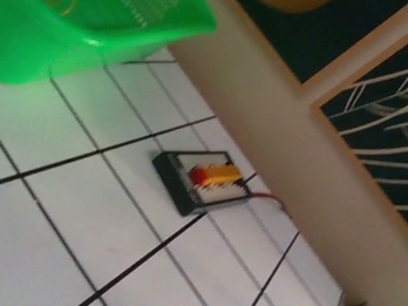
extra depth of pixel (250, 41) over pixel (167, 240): 30.3 centimetres.
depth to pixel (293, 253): 60.5 centimetres.
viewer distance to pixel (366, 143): 67.9 centimetres.
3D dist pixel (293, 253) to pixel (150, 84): 28.1 centimetres.
